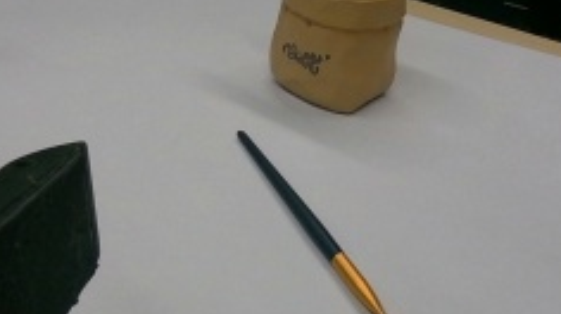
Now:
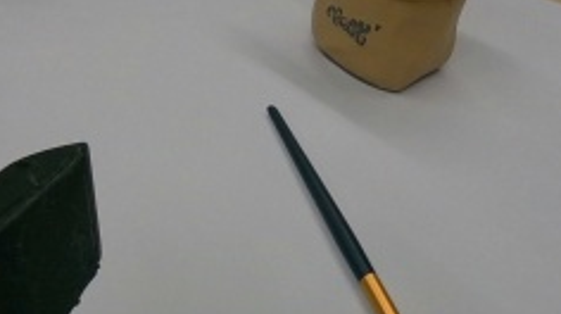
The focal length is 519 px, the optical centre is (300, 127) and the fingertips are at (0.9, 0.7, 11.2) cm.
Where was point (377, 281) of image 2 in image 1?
[346, 259]
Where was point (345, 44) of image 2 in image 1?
[301, 75]
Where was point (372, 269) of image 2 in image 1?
[340, 250]
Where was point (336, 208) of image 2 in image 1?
[307, 209]
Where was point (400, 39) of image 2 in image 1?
[348, 66]
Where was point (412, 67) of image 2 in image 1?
[361, 91]
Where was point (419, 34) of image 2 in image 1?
[364, 61]
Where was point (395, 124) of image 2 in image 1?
[352, 140]
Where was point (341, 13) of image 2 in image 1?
[295, 48]
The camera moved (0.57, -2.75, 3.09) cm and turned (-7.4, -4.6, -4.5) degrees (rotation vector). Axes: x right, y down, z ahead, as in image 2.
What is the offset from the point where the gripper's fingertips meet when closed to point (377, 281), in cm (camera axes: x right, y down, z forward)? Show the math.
Match in image 1: (346, 259)
Lens distortion: small
Corrected for the turn = (346, 259) rotated by (7.4, 4.6, 4.5) degrees = (379, 195)
Parallax in y = 195 - 281 = -86 px
Pixels from centre = 195 - 127 = 68 px
Depth = (focal length × move down - pixels from centre × move ahead) / parallax = (519 × (-2.75) - 68 × 3.09) / (-86) = (-1427.25 - 210.12) / (-86) = -1637.37 / (-86) = 19.0 cm
Right of the camera = (x - centre x) × depth / focal length = (377 - 300) × 19.0 / 519 = 2.8 cm
Down from the camera = (y - centre y) × depth / focal length = (281 - 127) × 19.0 / 519 = 5.6 cm
From the fingertips = (right, down, depth) - fingertips = (2.8, 5.6, 19.0) - (0.9, 0.7, 11.2) = (1.9, 4.9, 7.8) cm
Between the fingers? no
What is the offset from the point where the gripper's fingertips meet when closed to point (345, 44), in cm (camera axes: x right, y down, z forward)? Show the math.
Match in image 1: (301, 75)
Lens distortion: small
Corrected for the turn = (301, 75) rotated by (7.4, 4.6, 4.5) degrees = (350, 8)
Parallax in y = 8 - 44 = -36 px
Pixels from centre = 8 - 127 = -119 px
Depth = (focal length × move down - pixels from centre × move ahead) / parallax = (519 × (-2.75) - (-119) × 3.09) / (-36) = (-1427.25 - (-367.71)) / (-36) = -1059.54 / (-36) = 29.4 cm
Right of the camera = (x - centre x) × depth / focal length = (345 - 300) × 29.4 / 519 = 2.5 cm
Down from the camera = (y - centre y) × depth / focal length = (44 - 127) × 29.4 / 519 = -4.7 cm
From the fingertips = (right, down, depth) - fingertips = (2.5, -4.7, 29.4) - (0.9, 0.7, 11.2) = (1.6, -5.4, 18.2) cm
Between the fingers? no
